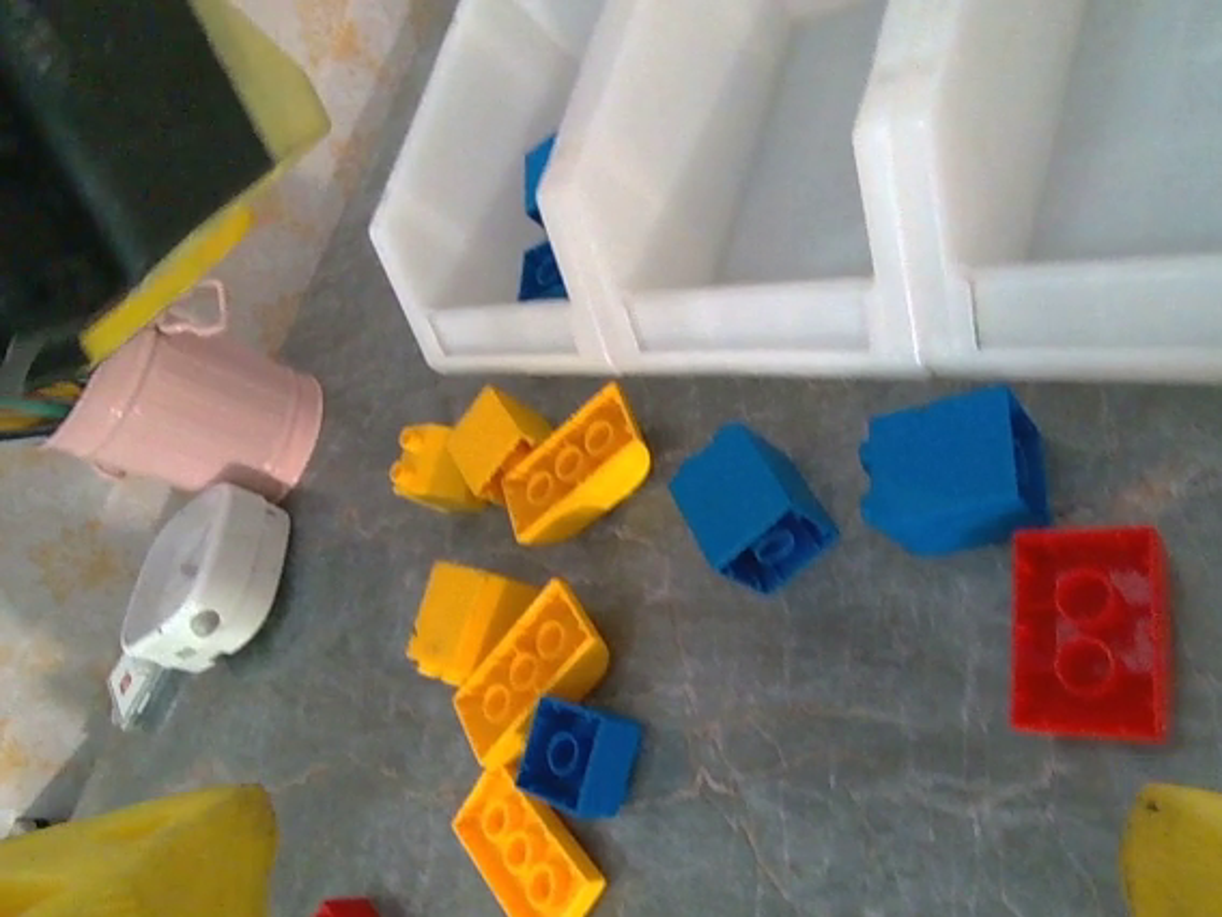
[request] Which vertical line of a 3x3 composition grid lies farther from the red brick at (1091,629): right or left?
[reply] left
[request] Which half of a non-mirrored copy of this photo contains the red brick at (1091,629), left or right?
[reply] right
